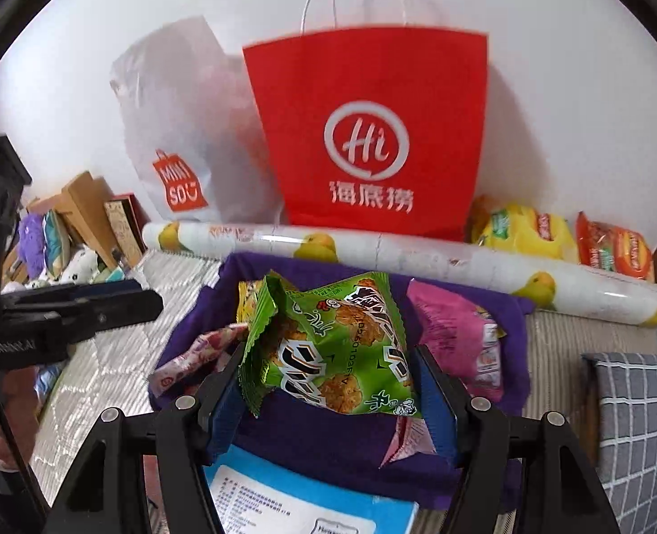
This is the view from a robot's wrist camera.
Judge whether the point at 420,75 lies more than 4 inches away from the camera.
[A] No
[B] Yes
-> B
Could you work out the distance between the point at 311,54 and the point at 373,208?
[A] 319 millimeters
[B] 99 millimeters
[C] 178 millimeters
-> C
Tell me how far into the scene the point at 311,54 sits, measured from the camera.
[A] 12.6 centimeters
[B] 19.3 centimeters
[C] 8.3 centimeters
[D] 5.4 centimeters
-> B
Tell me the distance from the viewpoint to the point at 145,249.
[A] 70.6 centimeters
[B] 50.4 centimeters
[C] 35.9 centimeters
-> A
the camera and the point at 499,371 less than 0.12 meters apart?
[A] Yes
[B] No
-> B
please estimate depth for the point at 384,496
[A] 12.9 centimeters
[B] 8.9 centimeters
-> A
